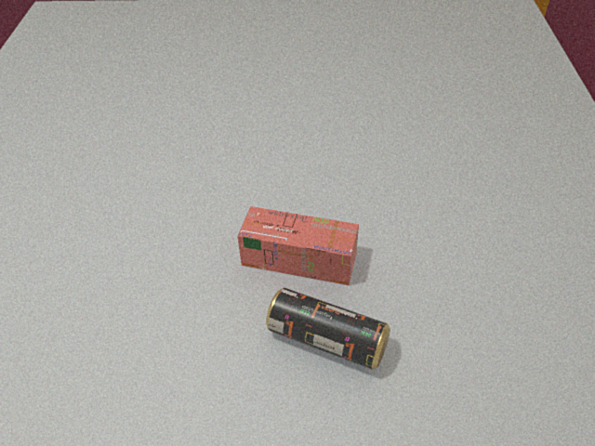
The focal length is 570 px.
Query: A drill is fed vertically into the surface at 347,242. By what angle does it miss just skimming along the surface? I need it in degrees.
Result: 90
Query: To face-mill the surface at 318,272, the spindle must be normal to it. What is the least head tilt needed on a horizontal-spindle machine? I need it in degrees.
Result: 0
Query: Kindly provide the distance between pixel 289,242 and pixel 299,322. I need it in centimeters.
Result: 11.0
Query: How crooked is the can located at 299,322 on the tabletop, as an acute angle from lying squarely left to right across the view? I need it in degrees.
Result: 24
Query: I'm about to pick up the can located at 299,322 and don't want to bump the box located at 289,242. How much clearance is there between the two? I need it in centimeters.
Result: 4.7
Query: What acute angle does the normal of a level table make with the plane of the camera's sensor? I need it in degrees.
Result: 46
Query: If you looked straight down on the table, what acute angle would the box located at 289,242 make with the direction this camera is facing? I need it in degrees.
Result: 75
